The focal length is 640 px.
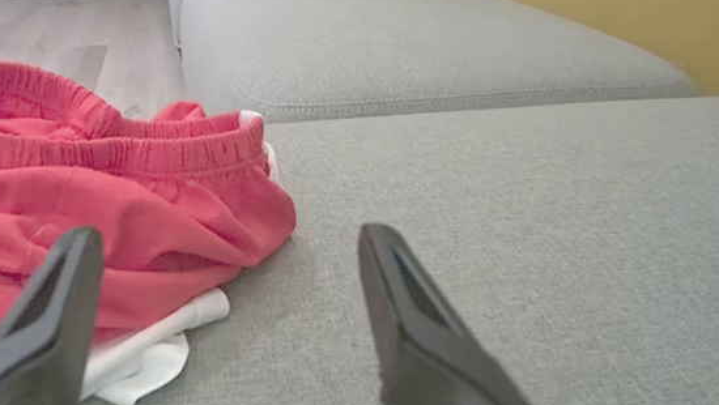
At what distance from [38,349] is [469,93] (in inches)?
26.49

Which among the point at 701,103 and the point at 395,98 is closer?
the point at 701,103

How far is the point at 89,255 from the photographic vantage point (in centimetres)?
9.0

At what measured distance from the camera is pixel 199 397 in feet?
0.732

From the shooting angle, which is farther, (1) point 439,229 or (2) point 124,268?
(1) point 439,229

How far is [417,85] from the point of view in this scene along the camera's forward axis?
2.316ft

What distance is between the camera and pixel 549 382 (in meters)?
0.248

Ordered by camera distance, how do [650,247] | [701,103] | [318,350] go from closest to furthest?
[318,350]
[650,247]
[701,103]

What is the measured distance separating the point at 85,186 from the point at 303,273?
4.34 inches

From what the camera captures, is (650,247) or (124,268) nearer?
(124,268)

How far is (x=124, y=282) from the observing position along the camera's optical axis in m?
0.218

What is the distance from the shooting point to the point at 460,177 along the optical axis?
39.0 cm

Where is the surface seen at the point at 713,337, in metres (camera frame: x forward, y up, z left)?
(0.276, -0.053, -0.136)

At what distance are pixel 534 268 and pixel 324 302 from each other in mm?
99

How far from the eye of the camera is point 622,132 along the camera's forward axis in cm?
47.0

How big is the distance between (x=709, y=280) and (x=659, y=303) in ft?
0.111

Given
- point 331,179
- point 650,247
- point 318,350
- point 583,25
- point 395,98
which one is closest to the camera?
point 318,350

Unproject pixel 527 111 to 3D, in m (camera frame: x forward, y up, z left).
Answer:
(0.529, 0.071, -0.127)

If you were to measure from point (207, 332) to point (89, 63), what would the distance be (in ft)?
6.847

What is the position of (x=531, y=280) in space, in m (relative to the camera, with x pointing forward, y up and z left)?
(0.299, -0.034, -0.073)

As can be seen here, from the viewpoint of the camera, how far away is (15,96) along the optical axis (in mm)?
261

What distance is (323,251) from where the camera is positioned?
30.8 centimetres

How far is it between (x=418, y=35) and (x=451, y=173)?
463 mm
